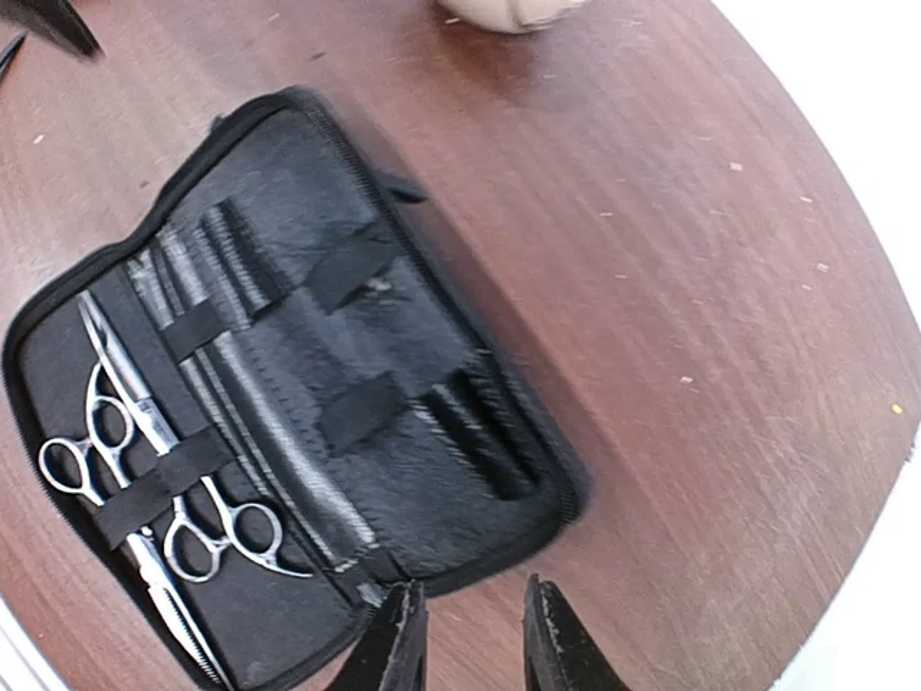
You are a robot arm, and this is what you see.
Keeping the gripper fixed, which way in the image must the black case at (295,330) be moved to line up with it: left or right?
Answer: right
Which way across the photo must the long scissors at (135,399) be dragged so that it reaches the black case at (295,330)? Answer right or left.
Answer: right
